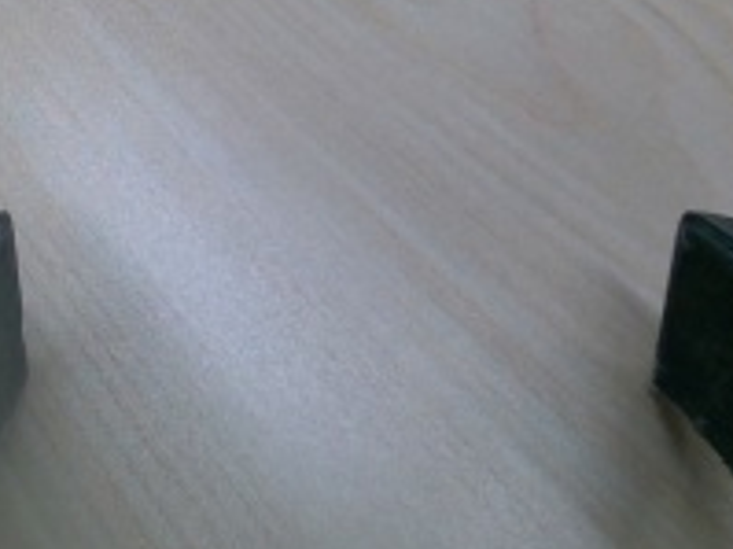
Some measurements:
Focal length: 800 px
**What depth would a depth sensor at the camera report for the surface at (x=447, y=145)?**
Approximately 120 mm.

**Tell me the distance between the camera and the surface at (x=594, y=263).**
Close to 114 mm.

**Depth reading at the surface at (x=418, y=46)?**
The depth is 127 mm.

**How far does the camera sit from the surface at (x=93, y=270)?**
107 mm.

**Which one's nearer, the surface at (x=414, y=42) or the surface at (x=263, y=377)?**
the surface at (x=263, y=377)

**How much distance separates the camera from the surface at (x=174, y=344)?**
Close to 104 mm.

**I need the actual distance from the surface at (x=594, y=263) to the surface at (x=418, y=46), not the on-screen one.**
That's roughly 44 mm.

